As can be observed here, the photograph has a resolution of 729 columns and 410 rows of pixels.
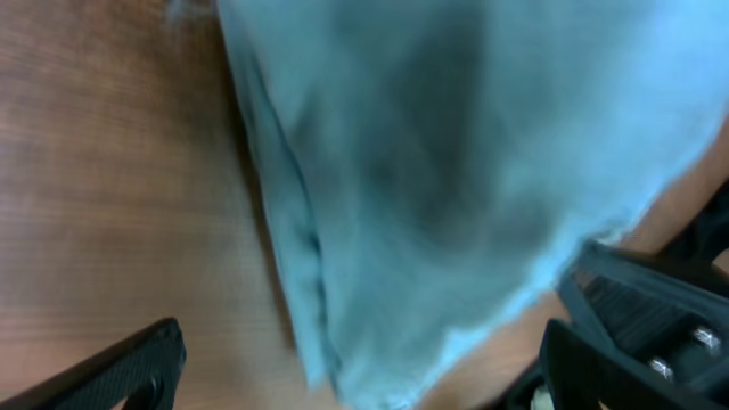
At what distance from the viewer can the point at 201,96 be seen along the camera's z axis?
8.6 cm

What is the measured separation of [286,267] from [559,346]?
0.281 ft

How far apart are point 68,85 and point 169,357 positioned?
6.4 centimetres

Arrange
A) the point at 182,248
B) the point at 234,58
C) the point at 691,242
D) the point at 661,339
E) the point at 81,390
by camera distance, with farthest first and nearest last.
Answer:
the point at 691,242, the point at 661,339, the point at 182,248, the point at 234,58, the point at 81,390

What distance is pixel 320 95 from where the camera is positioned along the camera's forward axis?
3.88 inches

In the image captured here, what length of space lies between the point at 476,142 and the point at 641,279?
97mm

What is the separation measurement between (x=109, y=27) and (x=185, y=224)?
0.05 m

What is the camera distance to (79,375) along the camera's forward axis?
6.4 cm

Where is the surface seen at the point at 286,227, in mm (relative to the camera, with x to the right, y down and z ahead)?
(-25, 7, 119)

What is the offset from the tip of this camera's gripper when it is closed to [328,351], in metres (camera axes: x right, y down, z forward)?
(-0.016, 0.034, 0.077)

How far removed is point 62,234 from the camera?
0.09m

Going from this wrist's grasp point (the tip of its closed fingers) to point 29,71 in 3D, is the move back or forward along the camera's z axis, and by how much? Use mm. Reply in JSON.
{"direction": "back", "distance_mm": 27}

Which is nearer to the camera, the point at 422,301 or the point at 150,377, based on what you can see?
the point at 150,377

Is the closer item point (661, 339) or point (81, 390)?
point (81, 390)

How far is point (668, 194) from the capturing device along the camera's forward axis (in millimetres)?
345

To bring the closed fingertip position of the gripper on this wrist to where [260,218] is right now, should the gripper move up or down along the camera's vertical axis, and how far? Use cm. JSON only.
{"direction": "up", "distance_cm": 3.0}

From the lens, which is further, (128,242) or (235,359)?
(235,359)

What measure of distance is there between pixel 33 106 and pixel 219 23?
0.04 m

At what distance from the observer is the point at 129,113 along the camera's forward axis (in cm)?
8.0

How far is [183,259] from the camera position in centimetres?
11.0

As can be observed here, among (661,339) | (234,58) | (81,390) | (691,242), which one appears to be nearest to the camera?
(81,390)

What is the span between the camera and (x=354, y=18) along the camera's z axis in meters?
0.09

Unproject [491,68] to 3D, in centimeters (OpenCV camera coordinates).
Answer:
(4.0, -4.4, 11.8)

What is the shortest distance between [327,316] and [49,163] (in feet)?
0.35

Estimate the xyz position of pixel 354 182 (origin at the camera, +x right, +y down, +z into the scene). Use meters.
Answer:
(-0.003, -0.007, 0.120)

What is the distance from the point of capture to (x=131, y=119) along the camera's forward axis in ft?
0.27

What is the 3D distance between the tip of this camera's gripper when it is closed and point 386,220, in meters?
0.05
